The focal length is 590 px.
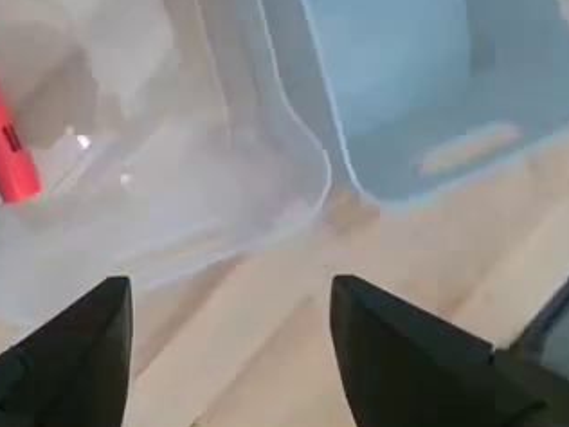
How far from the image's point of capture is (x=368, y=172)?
27.6 centimetres

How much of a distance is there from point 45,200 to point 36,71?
6.0cm

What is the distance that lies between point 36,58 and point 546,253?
33.8 cm

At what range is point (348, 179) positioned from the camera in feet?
0.772

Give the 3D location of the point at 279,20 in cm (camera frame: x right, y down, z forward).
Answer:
(-0.2, -7.3, 22.3)

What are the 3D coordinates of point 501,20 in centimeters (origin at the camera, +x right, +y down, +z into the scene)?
(11.1, -10.1, 32.6)

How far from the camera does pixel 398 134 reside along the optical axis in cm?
31.1

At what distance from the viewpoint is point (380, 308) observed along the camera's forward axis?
0.306 ft

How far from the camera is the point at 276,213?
24.4 cm

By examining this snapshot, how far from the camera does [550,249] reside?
1.359 ft

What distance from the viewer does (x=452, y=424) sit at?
0.240 feet

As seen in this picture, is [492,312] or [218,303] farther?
[492,312]

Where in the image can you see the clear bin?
[144,146]

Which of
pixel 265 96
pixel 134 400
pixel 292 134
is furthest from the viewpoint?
pixel 134 400

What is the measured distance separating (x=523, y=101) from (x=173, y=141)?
168 mm

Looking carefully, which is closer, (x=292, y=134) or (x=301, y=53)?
(x=301, y=53)

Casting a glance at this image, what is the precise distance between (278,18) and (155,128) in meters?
0.086

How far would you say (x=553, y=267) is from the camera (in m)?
0.420
